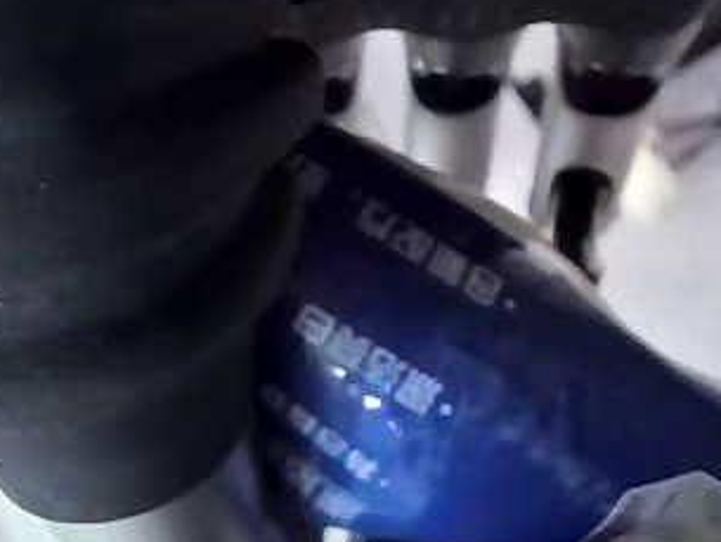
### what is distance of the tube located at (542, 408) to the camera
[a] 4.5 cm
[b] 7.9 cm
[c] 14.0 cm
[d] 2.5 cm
b

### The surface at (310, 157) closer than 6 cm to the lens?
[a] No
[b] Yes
a

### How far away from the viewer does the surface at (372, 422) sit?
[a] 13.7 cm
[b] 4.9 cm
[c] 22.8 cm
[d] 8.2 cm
d

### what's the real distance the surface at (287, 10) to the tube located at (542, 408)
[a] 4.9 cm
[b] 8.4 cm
a

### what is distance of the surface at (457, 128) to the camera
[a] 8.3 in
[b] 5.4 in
b

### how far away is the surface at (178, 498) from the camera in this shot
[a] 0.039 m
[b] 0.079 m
b

